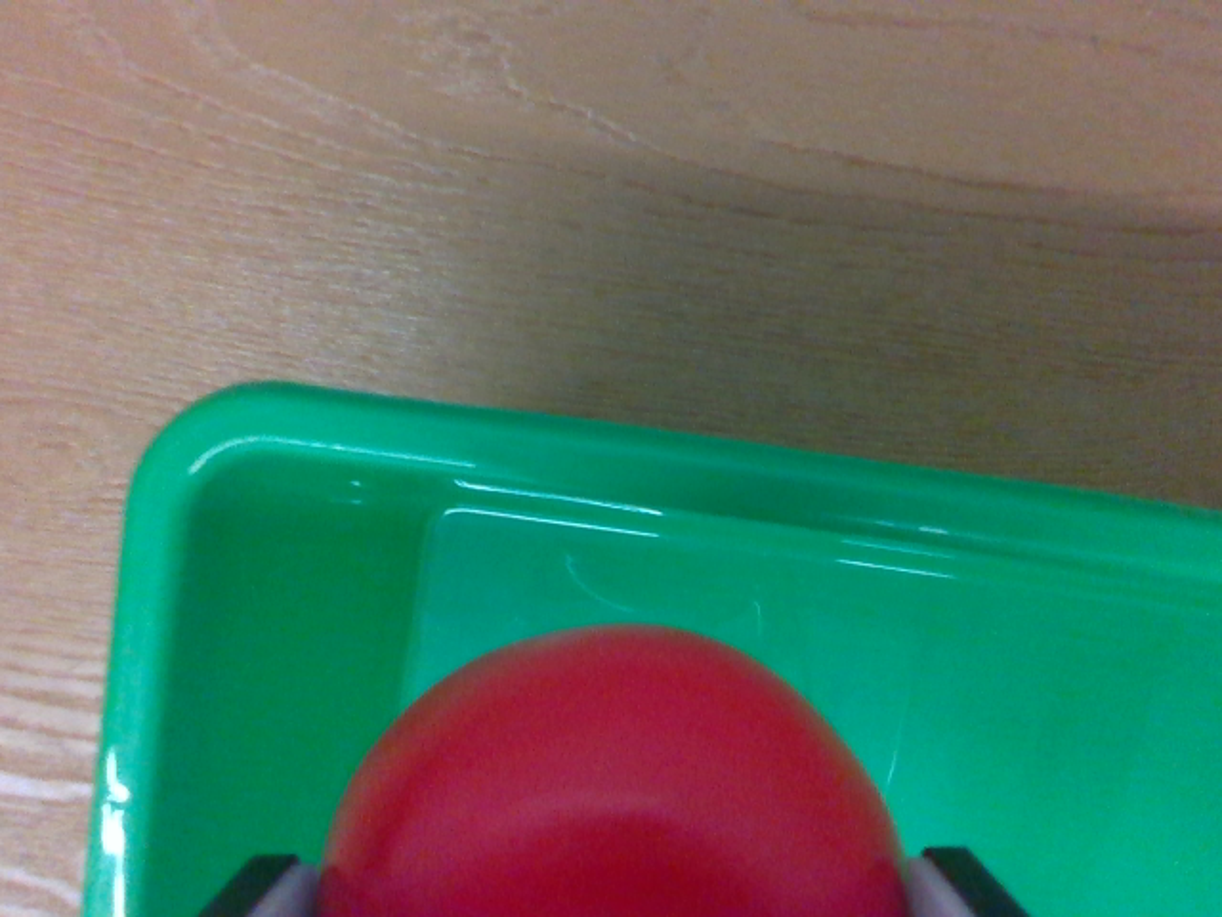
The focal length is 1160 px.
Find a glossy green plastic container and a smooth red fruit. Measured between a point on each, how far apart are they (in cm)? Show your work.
Glossy green plastic container: at (1007, 640), depth ≈ 33.3 cm
Smooth red fruit: at (600, 772), depth ≈ 12.7 cm
Offset across the image ≈ 11.3 cm
Depth offset = 33.3 - 12.7 = 20.6 cm
Straight-line distance = sqrt(offset across the image^2 + depth offset^2) = sqrt(11.3^2 + 20.6^2) = 23.5 cm
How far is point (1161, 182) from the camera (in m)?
0.323
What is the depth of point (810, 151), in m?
0.325
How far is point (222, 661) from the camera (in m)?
0.230
